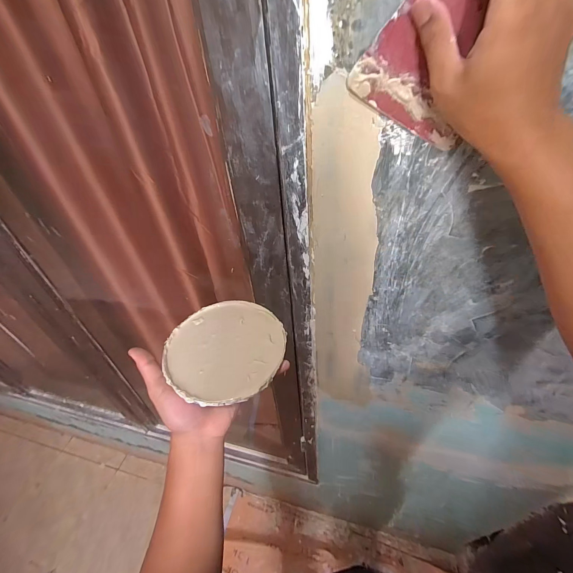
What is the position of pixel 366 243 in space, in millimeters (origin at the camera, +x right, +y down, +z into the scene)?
(110, -59, 377)

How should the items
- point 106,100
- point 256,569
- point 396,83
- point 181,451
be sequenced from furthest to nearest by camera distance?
point 256,569
point 106,100
point 181,451
point 396,83

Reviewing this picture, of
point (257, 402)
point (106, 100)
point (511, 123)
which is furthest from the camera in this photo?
point (257, 402)

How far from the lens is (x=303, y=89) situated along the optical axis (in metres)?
0.29

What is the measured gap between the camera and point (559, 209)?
202 mm

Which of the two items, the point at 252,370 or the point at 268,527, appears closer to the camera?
the point at 252,370

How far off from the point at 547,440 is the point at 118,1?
1124mm

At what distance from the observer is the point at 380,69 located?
0.830 ft

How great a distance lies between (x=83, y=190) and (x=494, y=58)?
90.9 cm

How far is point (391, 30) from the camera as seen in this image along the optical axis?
0.761 ft

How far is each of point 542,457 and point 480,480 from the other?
0.18m

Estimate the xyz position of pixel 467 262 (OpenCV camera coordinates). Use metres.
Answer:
(0.233, -0.031, 0.354)

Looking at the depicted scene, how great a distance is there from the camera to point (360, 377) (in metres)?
0.56

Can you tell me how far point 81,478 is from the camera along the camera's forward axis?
53.31 inches

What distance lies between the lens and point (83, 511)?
1.25 m

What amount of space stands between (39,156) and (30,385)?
3.697 ft

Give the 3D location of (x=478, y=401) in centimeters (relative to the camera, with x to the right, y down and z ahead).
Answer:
(35.6, 21.4, 51.1)

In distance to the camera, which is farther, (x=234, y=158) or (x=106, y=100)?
(x=106, y=100)

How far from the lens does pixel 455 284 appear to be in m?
0.38

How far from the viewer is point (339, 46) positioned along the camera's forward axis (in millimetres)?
258

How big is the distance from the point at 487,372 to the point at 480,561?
1007 mm

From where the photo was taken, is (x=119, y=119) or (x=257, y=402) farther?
(x=257, y=402)

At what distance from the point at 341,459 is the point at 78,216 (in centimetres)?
105.3
